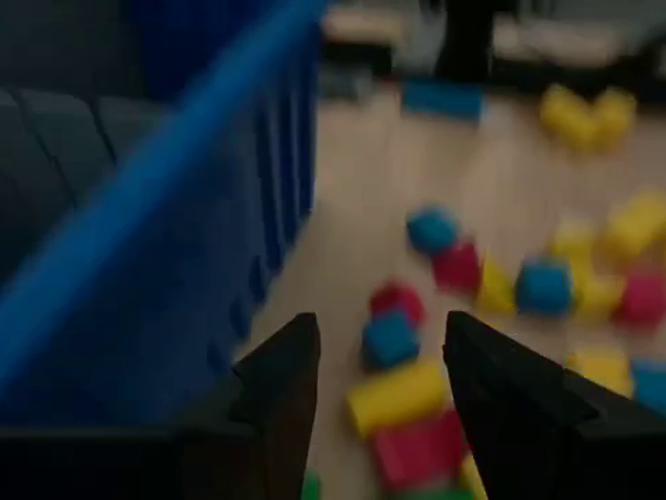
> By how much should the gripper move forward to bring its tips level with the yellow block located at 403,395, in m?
0.130m.
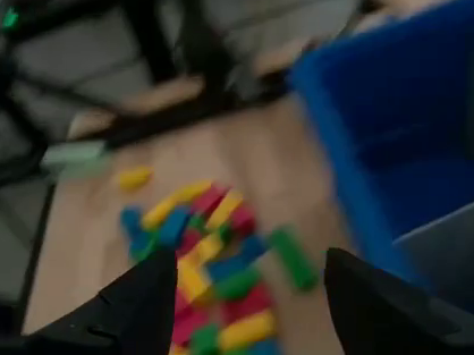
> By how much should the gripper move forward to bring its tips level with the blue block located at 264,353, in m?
0.200m.
